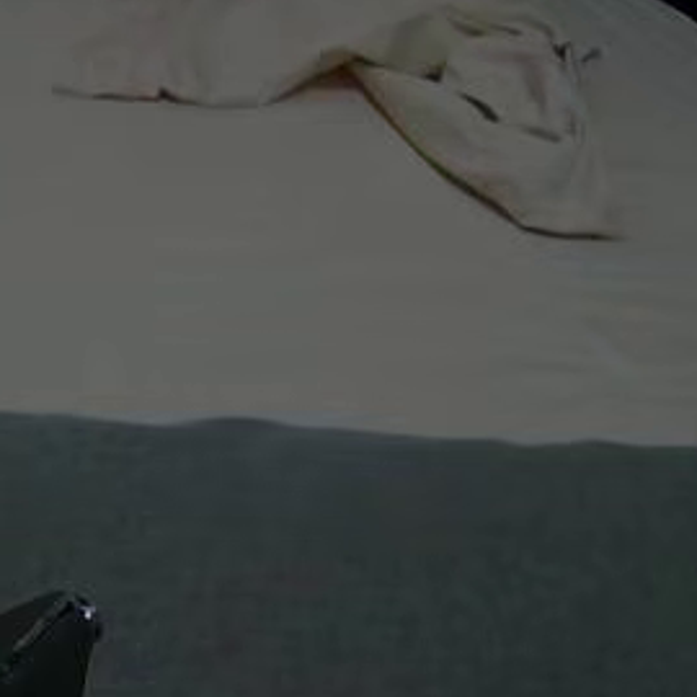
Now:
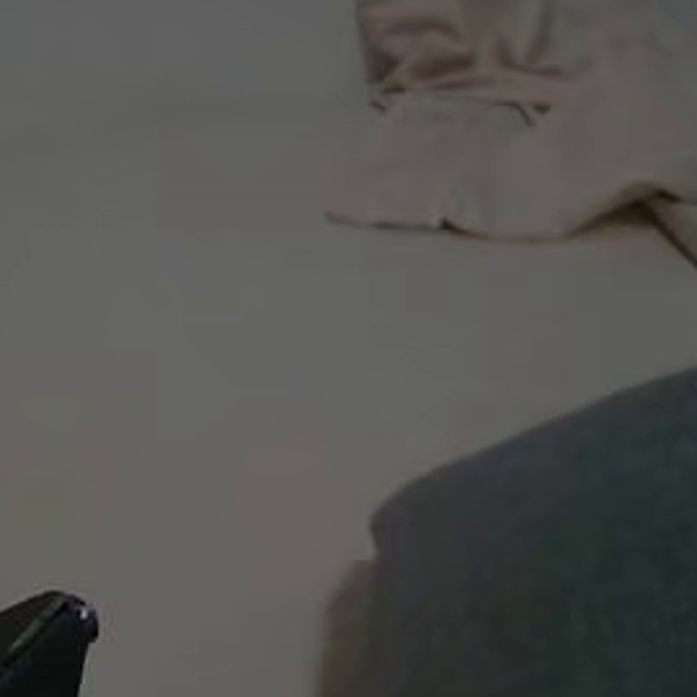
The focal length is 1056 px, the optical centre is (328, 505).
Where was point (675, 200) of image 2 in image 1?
[370, 64]
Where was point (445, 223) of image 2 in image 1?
[163, 92]
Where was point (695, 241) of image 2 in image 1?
[387, 103]
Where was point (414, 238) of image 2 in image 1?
[134, 109]
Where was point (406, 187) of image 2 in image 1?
[128, 59]
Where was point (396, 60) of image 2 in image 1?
out of view
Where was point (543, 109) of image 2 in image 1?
out of view
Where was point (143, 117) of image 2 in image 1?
out of view
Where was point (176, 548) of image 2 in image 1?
out of view
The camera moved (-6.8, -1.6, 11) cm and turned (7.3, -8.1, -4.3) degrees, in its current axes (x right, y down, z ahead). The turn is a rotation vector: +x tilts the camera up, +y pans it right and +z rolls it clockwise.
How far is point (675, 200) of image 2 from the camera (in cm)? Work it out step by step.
Match in image 1: (370, 64)
Lens distortion: small
Without the rotation = (370, 64) rotated by (-7.3, 8.1, 4.3) degrees = (544, 218)
Shift in x = 544 − 675 = -131 px
Pixels from centre = 544 − 328 = 216 px
Depth = (focal length × move right − pixels from centre × move ahead) / shift = (1056 × (-6.8) − 216 × 11) / (-131) = (-7180.8 − 2376) / (-131) = -9556.8 / (-131) = 73.0 cm
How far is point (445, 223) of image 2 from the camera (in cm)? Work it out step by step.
Match in image 1: (163, 92)
Lens distortion: small
Without the rotation = (163, 92) rotated by (-7.3, 8.1, 4.3) degrees = (342, 239)
Shift in x = 342 − 445 = -103 px
Pixels from centre = 342 − 328 = 14 px
Depth = (focal length × move right − pixels from centre × move ahead) / shift = (1056 × (-6.8) − 14 × 11) / (-103) = (-7180.8 − 154) / (-103) = -7334.8 / (-103) = 71.2 cm
